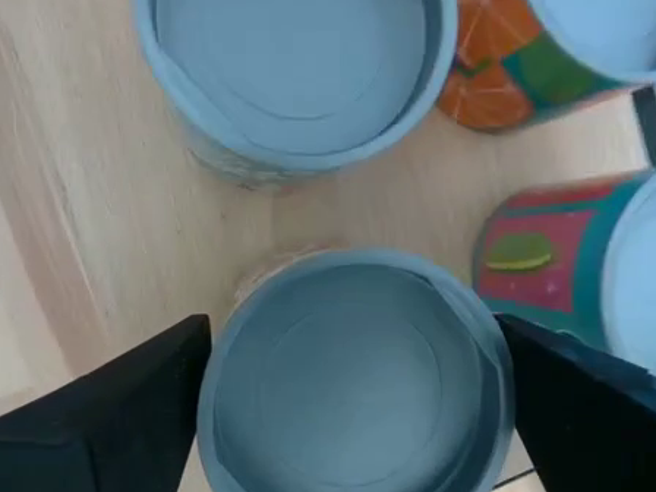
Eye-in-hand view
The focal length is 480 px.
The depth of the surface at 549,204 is 13.5 cm.
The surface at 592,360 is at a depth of 8.1 cm.
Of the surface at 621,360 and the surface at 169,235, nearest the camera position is the surface at 621,360.
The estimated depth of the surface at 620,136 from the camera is 17.6 cm.
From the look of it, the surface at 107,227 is 13.8 cm from the camera.
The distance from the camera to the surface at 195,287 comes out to 14.3 cm.
